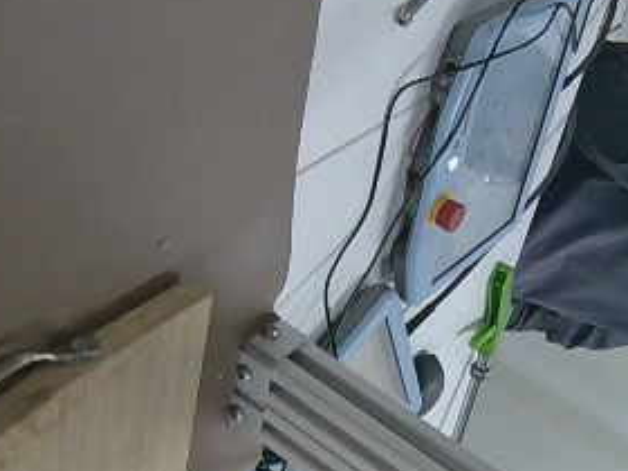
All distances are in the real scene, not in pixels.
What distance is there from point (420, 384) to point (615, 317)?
629 mm

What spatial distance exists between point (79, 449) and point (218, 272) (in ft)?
0.341

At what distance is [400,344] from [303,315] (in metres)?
0.175

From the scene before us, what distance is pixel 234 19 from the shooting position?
421 mm

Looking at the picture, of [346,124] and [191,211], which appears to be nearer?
[191,211]

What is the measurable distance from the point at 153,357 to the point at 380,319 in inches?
19.66

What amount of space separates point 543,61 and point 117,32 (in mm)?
655

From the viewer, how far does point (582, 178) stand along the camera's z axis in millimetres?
1497

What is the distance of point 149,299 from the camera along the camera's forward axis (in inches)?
18.80

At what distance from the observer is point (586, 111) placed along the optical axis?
4.426 ft

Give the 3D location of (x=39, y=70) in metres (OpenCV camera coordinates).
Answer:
(-0.087, -0.053, 0.355)

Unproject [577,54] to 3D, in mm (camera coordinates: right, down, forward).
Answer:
(279, -193, 1092)

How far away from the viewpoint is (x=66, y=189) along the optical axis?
39.6 centimetres

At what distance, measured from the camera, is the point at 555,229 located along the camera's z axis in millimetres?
1582

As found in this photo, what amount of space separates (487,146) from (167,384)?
535mm

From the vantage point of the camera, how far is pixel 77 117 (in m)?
0.380

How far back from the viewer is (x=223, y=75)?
43.5 cm

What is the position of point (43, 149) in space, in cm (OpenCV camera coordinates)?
(-9.1, -2.9, 37.5)

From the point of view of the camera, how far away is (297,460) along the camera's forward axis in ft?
1.886
